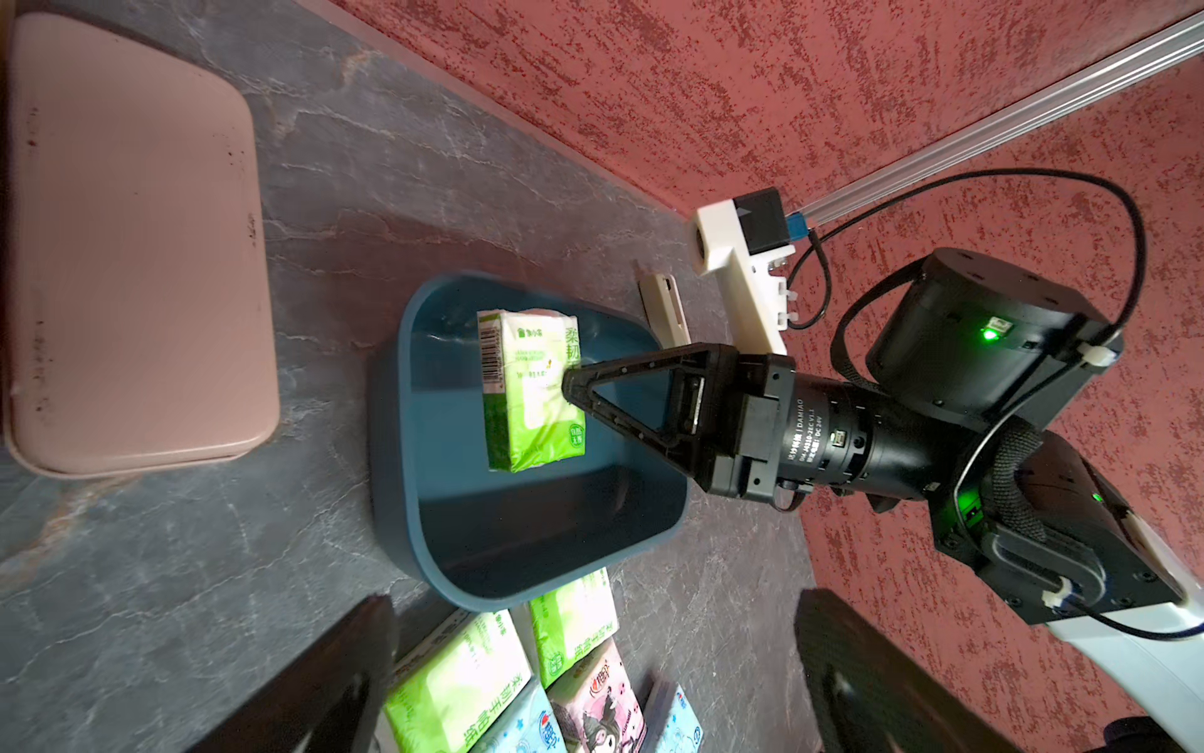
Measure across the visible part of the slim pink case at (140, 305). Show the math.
Actual size ≈ 16.4 cm
Endpoints: (138, 42), (142, 471)
Apparent size = √((142 − 138)² + (471 − 42)²) = 429 px
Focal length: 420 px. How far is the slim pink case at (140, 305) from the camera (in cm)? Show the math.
Depth = focal length × actual size ÷ apparent size = 420 × 16.4 ÷ 429 = 16.1 cm
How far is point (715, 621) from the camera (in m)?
0.458
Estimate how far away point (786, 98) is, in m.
0.497
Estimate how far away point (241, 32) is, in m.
0.233
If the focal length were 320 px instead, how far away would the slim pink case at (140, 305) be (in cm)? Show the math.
Depth = focal length × actual size ÷ apparent size = 320 × 16.4 ÷ 429 = 12.2 cm
